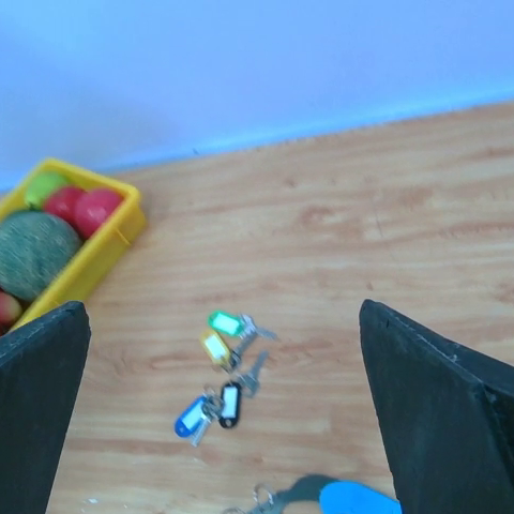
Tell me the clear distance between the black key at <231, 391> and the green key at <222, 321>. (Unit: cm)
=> 5
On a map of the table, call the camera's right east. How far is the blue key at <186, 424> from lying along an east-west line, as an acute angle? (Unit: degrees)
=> 51
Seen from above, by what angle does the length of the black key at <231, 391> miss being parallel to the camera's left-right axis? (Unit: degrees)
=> 83
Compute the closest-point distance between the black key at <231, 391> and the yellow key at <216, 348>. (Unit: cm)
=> 2
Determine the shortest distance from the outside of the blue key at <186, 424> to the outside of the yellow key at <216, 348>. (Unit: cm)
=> 4
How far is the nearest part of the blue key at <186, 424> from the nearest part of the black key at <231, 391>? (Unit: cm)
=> 2
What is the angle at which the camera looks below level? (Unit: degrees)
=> 51
